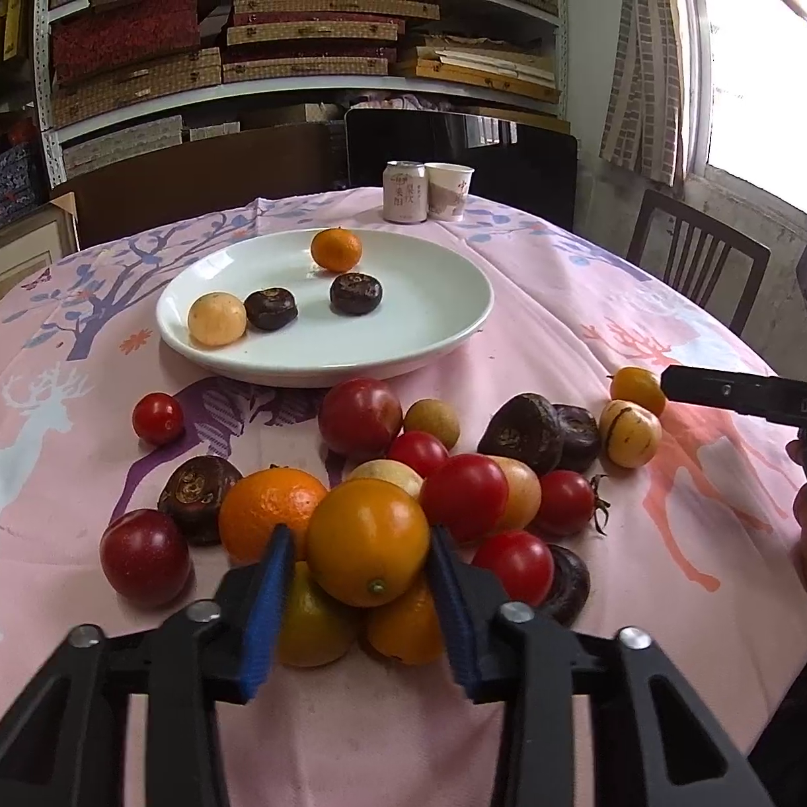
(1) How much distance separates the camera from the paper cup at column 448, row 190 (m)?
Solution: 0.500 metres from the camera.
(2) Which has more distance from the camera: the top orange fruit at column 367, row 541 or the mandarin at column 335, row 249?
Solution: The mandarin is more distant.
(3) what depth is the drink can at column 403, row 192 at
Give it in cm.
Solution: 49.3 centimetres or so.
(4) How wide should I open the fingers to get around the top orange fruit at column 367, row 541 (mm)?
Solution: Around 33 millimetres across.
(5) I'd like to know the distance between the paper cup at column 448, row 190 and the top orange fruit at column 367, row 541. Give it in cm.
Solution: Estimated: 56.6 centimetres.
